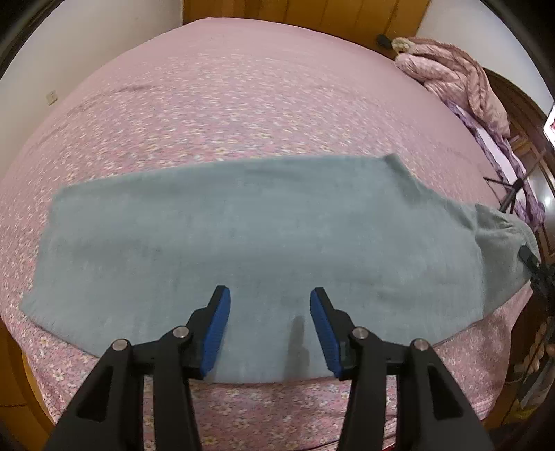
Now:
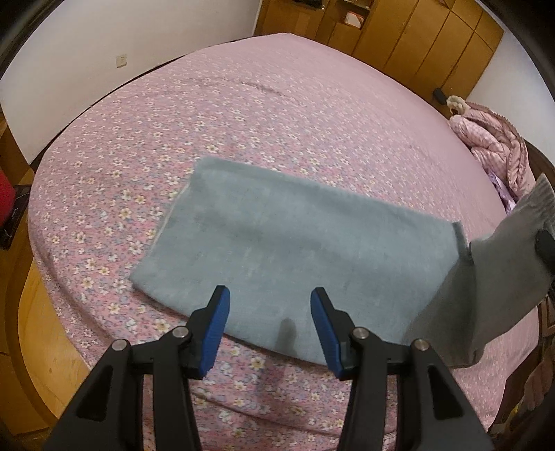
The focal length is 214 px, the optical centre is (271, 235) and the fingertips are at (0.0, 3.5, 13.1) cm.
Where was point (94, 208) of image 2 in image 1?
[8, 260]
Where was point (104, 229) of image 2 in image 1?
[14, 275]
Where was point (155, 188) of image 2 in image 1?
[34, 230]
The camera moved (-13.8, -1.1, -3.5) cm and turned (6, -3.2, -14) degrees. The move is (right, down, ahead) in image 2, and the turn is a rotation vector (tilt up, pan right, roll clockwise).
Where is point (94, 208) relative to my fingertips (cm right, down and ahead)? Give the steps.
Match in image 1: (8, 260)
Lens distortion: too large to triangulate
Depth by eye: about 14.3 cm
Right of the camera: about -16.1 cm
Down from the camera: about -2.5 cm
From the fingertips = (right, down, depth) - fingertips = (-16.1, -2.5, 14.3) - (0.0, 3.5, 13.1) = (-16.1, -6.0, 1.2) cm
Would the fingertips close on that exact spot? no
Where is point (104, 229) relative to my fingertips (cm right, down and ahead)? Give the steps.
Match in image 1: (14, 275)
Lens distortion: too large to triangulate
Depth by eye: about 13.9 cm
Right of the camera: about -14.1 cm
Down from the camera: about -0.5 cm
From the fingertips = (right, down, depth) - fingertips = (-14.1, -0.5, 13.9) - (0.0, 3.5, 13.1) = (-14.1, -4.0, 0.8) cm
Would the fingertips close on that exact spot? no
